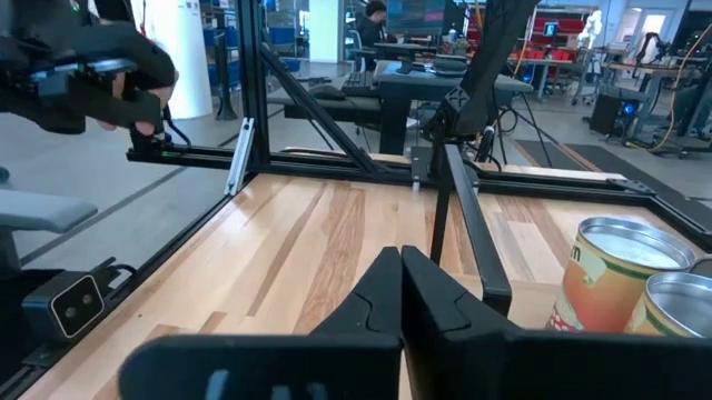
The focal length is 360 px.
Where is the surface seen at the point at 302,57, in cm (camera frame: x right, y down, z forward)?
(-84.5, -215.1, 529.1)

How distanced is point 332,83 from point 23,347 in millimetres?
1249

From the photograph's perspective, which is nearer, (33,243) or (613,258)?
(613,258)

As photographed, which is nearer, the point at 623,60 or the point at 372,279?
the point at 372,279

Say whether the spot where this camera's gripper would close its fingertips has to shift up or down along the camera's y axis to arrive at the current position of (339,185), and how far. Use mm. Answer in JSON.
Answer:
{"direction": "up", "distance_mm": 54}

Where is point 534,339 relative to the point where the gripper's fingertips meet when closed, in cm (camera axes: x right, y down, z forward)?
(0.7, -0.5, -7.3)

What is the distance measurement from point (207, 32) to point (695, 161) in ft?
19.627

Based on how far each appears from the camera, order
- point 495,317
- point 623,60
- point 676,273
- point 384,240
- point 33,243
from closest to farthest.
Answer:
point 495,317
point 676,273
point 384,240
point 33,243
point 623,60

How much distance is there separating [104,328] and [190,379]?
0.396m

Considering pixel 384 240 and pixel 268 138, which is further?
pixel 268 138

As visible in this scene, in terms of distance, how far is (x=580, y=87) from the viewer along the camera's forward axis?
4857 millimetres

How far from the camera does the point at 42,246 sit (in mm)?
1969

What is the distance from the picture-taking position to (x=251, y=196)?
631 mm

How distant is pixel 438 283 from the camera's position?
0.256ft

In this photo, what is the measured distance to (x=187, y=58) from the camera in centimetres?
386.8

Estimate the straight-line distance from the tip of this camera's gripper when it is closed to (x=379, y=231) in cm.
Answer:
43.0

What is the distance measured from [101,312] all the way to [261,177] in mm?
402

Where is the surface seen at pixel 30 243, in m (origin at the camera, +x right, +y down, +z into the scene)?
(-1.829, 0.225, 1.984)

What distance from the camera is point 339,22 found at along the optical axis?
5.022 m

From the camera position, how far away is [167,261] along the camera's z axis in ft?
1.460

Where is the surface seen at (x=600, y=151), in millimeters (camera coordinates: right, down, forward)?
(2804, -603, 4170)

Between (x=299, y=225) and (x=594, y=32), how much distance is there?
17.819 feet

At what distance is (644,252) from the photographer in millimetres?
247

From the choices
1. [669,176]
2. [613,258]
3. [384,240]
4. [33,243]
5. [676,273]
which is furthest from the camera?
[669,176]

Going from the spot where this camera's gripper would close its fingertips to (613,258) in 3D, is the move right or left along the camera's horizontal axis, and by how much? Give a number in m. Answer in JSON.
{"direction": "right", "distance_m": 0.155}

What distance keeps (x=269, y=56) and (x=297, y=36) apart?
5.099 meters

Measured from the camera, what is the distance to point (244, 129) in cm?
67.8
